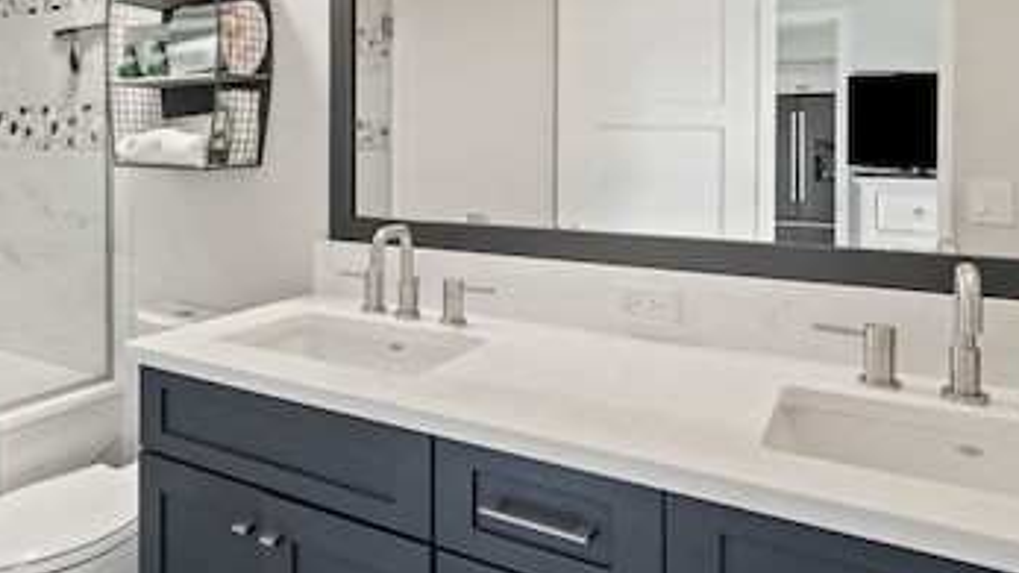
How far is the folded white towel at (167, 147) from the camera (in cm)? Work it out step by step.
Edges: (115, 144), (208, 148)
Physical span ≈ 25.8 cm
Apparent span = √((208 − 115)² + (148 − 144)²) = 93 px
Focal length ≈ 770 px
Distance = focal length × physical span / apparent span = 770 × 25.8 / 93 = 213.6 cm
